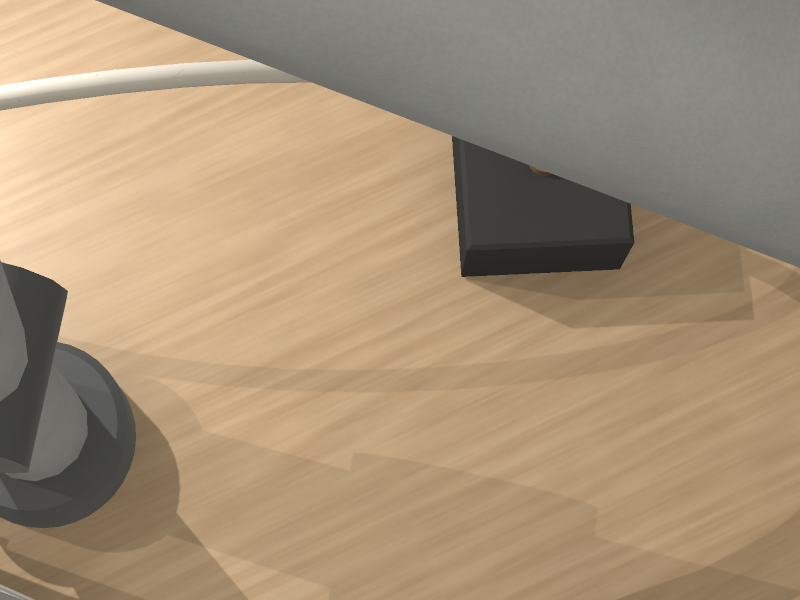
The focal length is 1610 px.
measured depth of pixel column 364, row 39 - 20.6 cm
pixel column 400, row 125 distance from lens - 79.7 cm
point-to-point distance pixel column 126, row 407–pixel column 400, row 125 - 19.6 cm
range to pixel column 355, row 124 - 79.7 cm
pixel column 515, row 3 distance to camera - 20.6 cm
pixel column 405, row 62 distance to camera - 21.0 cm
Euclidean pixel column 405, row 62–pixel column 364, row 39 - 0.7 cm
